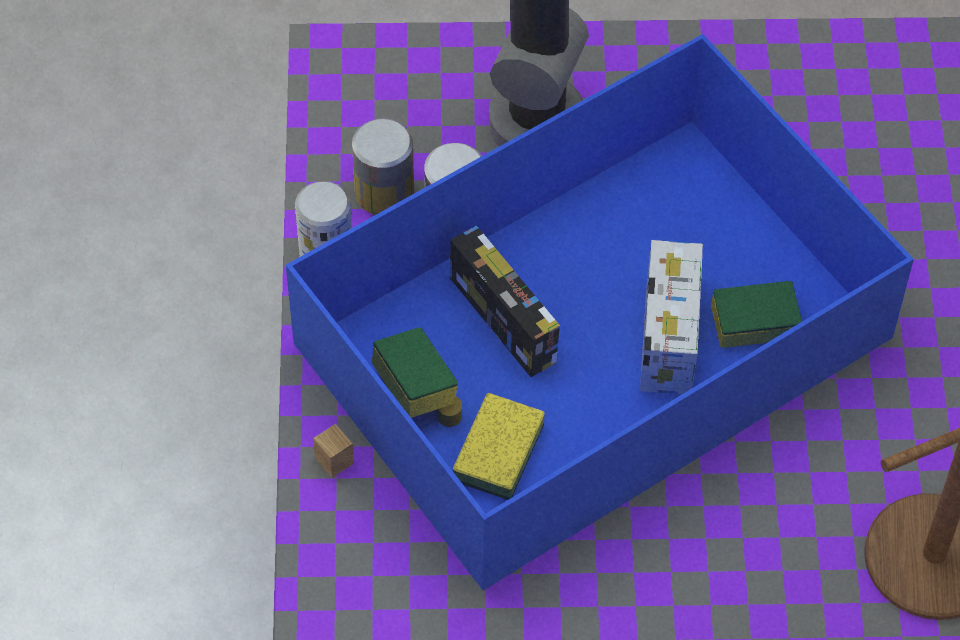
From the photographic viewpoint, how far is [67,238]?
4026 mm

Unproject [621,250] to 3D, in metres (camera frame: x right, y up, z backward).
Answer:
(0.174, 0.085, -3.169)

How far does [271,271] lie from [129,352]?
256mm

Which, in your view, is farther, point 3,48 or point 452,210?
point 3,48

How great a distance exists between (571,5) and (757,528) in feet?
5.03

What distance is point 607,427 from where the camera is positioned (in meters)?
3.03

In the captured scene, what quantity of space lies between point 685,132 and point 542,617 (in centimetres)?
70.4

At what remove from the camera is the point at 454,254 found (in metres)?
3.09

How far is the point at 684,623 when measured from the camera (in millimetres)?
2901

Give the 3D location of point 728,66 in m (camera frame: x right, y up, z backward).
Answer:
(0.300, 0.306, -3.113)

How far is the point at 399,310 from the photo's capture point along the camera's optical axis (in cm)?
312.0

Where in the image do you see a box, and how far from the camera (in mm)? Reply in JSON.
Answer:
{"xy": [671, 317], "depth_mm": 3006}

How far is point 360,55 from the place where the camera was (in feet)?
10.94

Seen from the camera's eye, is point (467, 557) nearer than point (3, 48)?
Yes

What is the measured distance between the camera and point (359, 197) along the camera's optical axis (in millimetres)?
3187

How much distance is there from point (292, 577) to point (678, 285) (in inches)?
22.27

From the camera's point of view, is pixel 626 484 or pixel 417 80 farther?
pixel 417 80

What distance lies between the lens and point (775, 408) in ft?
10.00
